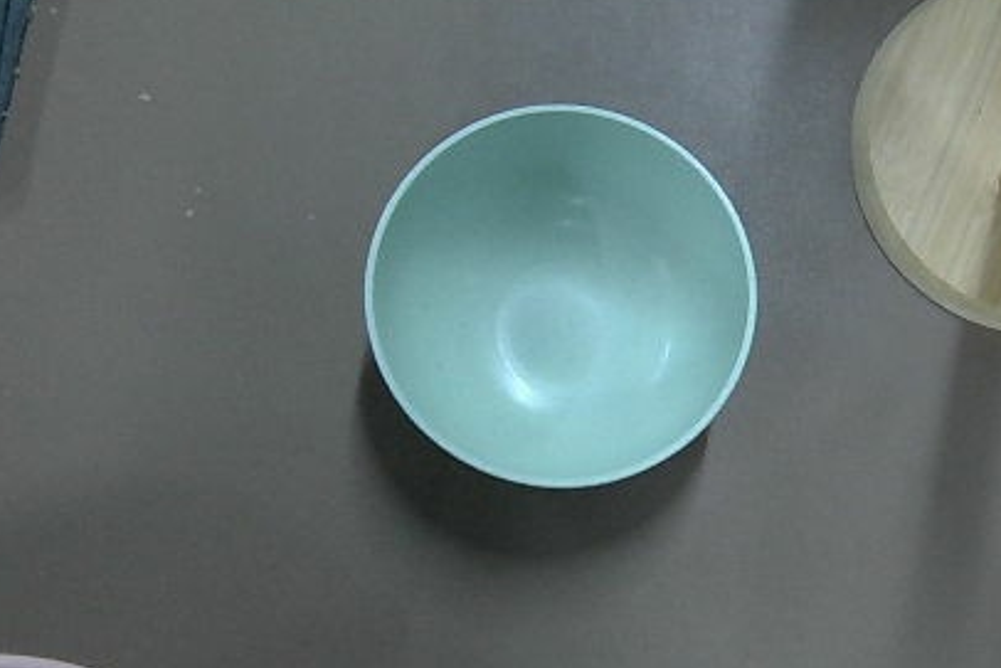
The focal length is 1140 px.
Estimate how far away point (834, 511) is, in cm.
44.8
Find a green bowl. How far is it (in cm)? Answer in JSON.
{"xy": [563, 289], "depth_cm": 44.0}
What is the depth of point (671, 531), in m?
0.443
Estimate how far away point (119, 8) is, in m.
0.450
